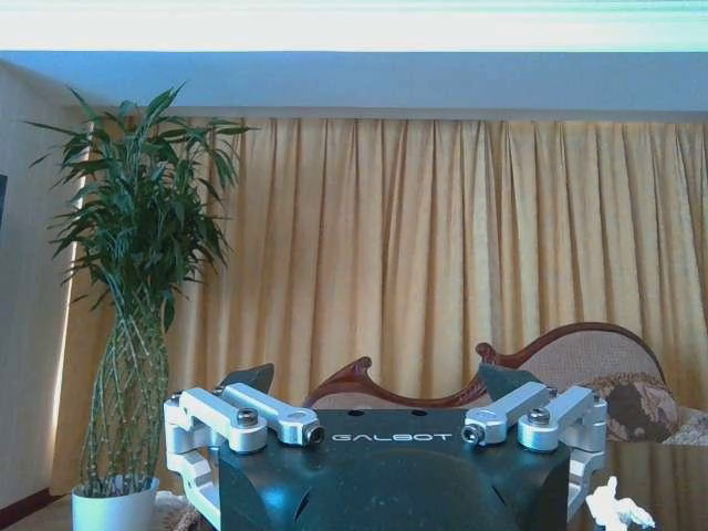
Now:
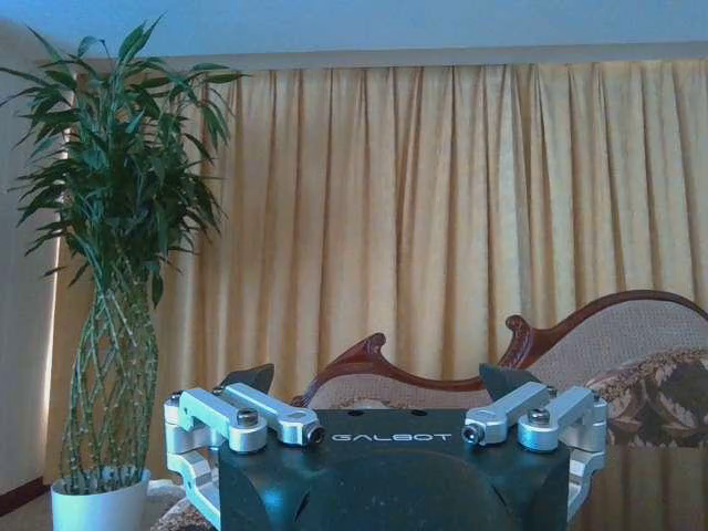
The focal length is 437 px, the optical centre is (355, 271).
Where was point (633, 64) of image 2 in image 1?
[589, 123]
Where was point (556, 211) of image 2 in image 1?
[523, 250]
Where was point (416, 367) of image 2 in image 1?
[398, 388]
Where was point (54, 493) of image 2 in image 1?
[75, 496]
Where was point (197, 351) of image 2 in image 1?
[199, 370]
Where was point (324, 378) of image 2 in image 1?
[316, 396]
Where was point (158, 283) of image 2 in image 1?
[170, 310]
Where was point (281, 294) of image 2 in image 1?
[277, 320]
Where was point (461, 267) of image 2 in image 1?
[440, 298]
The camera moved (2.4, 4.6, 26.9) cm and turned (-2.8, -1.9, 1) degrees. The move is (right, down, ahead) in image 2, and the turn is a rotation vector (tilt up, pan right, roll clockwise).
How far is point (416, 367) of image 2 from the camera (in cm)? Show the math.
In image 1: (398, 388)
Lens distortion: small
With the camera's turn undone = (398, 388) rotated by (2.8, 1.9, -1) degrees = (414, 365)
Parallax in x = 414 - 416 = -2 px, too small to triangulate
Depth by eye ~ 227.2 cm
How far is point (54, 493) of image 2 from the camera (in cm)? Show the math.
In image 1: (75, 496)
Lens distortion: small
With the camera's turn undone = (75, 496) rotated by (2.8, 1.9, -1) degrees = (105, 470)
Parallax in x = 105 - 54 = 51 px
Pixels from centre = 105 - 355 = -250 px
Depth = (focal length * move right - pixels from centre * move ahead) / parallax = (437 * 2.4 - (-250) * 26.9) / 51 = (1048.8 - (-6725)) / 51 = 7773.8 / 51 = 152.4 cm
